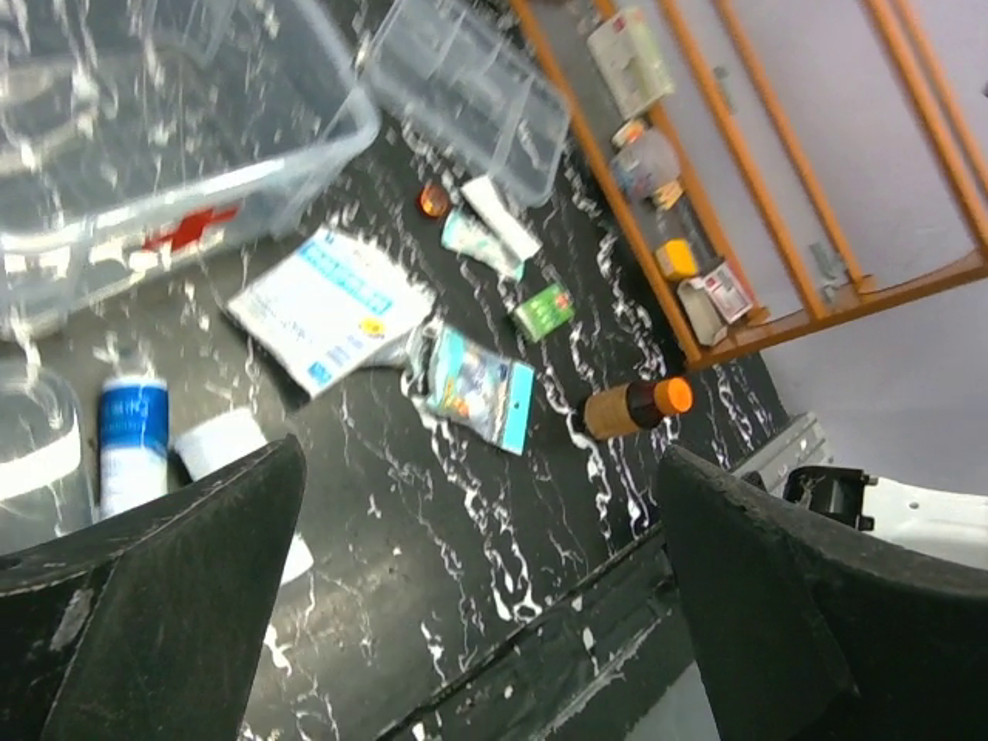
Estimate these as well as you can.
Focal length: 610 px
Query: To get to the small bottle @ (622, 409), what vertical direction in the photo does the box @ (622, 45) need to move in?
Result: down
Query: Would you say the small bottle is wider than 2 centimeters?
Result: yes
